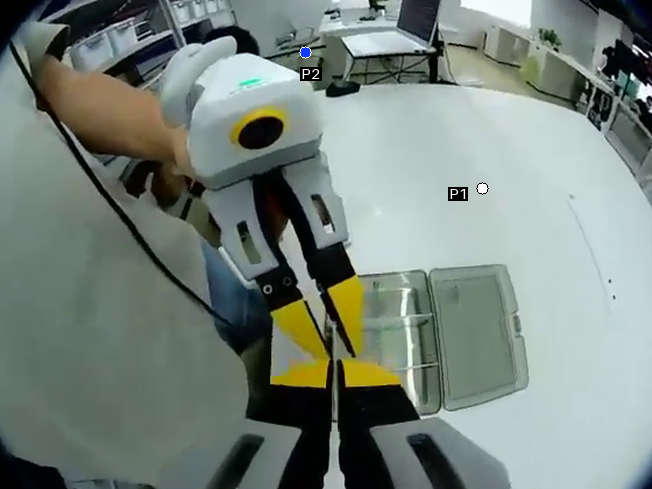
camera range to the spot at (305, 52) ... 3068 millimetres
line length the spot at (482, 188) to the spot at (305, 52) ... 4074 millimetres
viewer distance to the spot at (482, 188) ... 365 millimetres
